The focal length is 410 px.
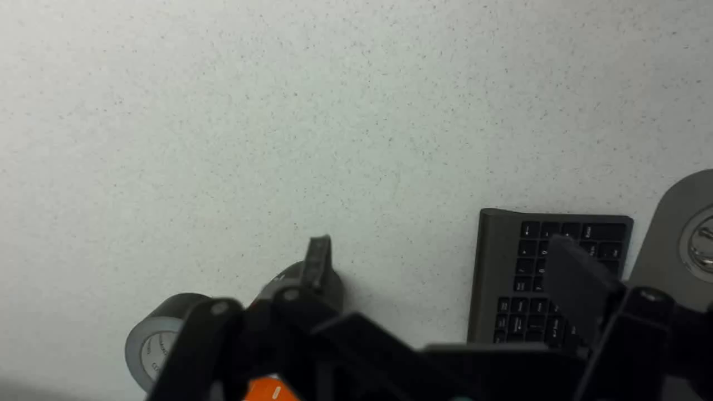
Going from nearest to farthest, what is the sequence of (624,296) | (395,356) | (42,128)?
(395,356)
(624,296)
(42,128)

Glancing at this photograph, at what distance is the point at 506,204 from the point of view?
15.51 inches

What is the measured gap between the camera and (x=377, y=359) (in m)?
0.084

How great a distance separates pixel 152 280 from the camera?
0.486 metres

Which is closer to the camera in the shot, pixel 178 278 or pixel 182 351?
pixel 182 351

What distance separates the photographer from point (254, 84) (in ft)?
1.312

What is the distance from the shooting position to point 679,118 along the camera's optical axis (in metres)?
0.351

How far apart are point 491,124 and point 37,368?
0.653 metres

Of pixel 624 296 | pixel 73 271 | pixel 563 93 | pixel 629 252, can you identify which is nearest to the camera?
pixel 624 296

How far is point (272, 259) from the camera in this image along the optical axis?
0.454m

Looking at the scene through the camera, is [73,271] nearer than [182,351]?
No

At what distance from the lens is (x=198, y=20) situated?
1.278 ft

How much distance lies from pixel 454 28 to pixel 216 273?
358mm

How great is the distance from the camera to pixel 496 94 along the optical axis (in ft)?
1.205

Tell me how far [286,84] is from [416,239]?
0.201 meters

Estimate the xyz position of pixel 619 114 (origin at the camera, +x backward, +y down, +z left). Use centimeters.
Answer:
(-35.7, -7.6, -22.8)

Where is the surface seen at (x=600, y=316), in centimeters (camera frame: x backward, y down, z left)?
(-12.6, 3.5, -7.5)

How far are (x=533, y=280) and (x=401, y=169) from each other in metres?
0.165

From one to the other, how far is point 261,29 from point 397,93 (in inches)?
5.54

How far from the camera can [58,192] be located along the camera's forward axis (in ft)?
1.543

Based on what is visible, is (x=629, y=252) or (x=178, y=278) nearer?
(x=629, y=252)

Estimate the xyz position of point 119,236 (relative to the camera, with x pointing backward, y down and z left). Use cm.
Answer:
(-47.6, 4.1, 27.7)

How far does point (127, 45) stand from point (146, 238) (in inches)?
8.22
